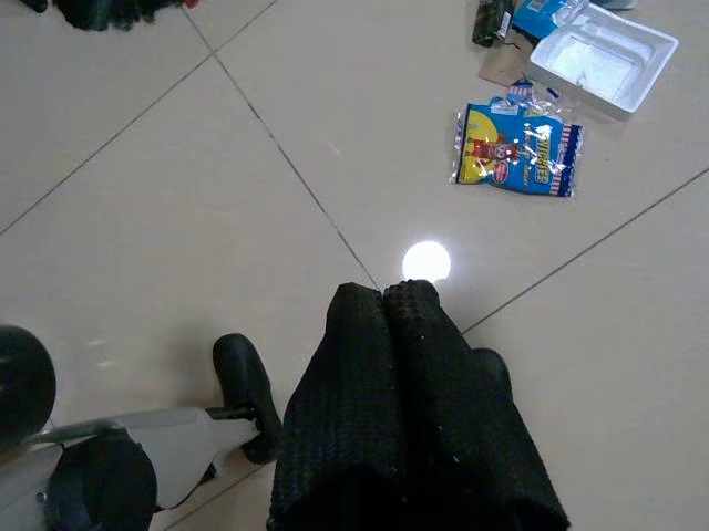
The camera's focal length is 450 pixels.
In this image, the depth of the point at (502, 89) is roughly 24.3 in.
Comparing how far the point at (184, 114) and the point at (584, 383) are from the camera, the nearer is the point at (584, 383).
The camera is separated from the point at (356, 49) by 25.9 in.
